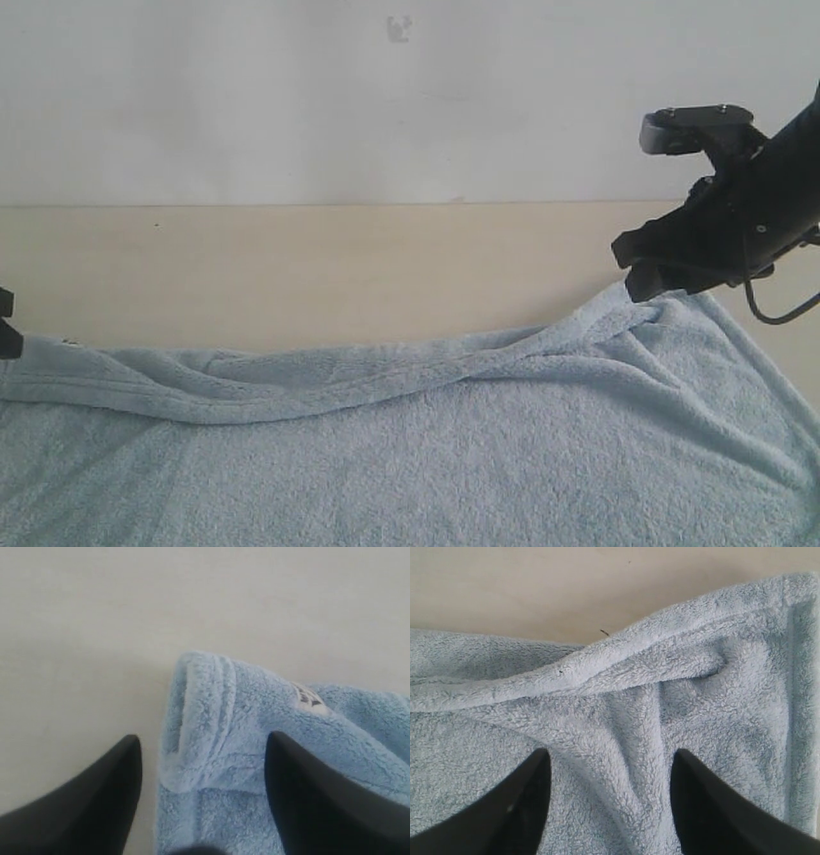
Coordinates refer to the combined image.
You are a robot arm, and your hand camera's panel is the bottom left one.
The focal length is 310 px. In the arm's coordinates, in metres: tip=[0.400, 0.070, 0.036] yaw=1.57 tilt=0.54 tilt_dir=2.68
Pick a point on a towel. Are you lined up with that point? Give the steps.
Towel: pixel (218, 765)
Going straight down, the gripper lands at: (199, 766)
Gap right in the image ≈ 0.010 m
Gap up in the image ≈ -0.001 m
Image right, in the arm's axes = (cos(yaw), sin(yaw)) = (cos(1.57), sin(1.57)) = (0.001, 1.000)
Image up, in the arm's axes = (-sin(yaw), cos(yaw)) = (-1.000, 0.001)
Move = gap right × image right + gap up × image up = 0.010 × (0.001, 1.000) + (-0.001) × (-1.000, 0.001) = (0.001, 0.010) m
Goal = tip + move = (0.400, 0.070) + (0.001, 0.010) = (0.401, 0.080) m
Length of the move = √(0.001² + 0.010²) = 0.010 m
Lined up (within 0.02 m)? 0.010 < 0.02, so yes
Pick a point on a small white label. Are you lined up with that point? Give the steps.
Small white label: pixel (308, 698)
Going straight down, the gripper lands at: (199, 766)
Gap right in the image ≈ 0.052 m
Gap up in the image ≈ 0.030 m
Image right, in the arm's axes = (cos(yaw), sin(yaw)) = (cos(1.57), sin(1.57)) = (0.001, 1.000)
Image up, in the arm's axes = (-sin(yaw), cos(yaw)) = (-1.000, 0.001)
Move = gap right × image right + gap up × image up = 0.052 × (0.001, 1.000) + 0.030 × (-1.000, 0.001) = (-0.030, 0.052) m
Goal = tip + move = (0.400, 0.070) + (-0.030, 0.052) = (0.370, 0.122) m
Length of the move = √((-0.030)² + 0.052²) = 0.060 m
Lined up (within 0.02 m)? 0.060 ≥ 0.02, so no
